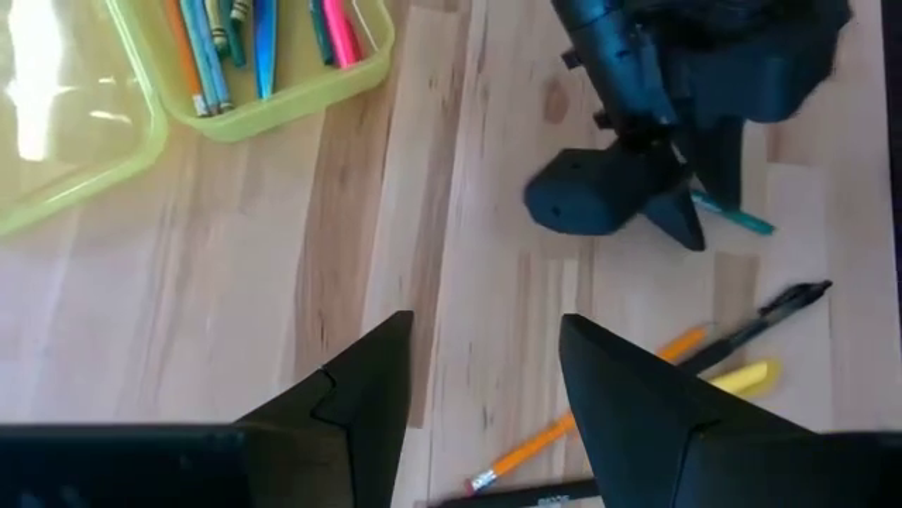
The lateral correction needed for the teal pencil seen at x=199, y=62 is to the left.
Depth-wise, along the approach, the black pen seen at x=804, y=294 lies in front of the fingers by 18 centimetres.
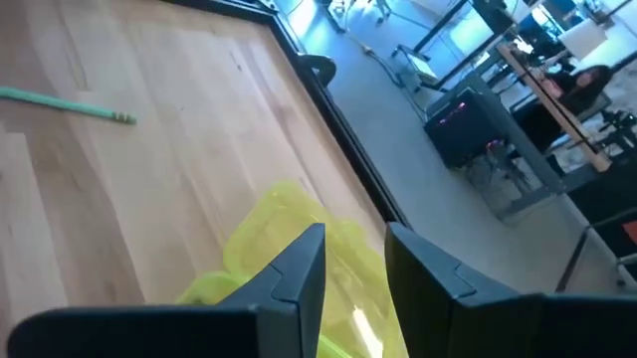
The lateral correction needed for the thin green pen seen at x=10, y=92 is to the left.
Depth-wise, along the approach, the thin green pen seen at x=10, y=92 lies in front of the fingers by 18 centimetres.
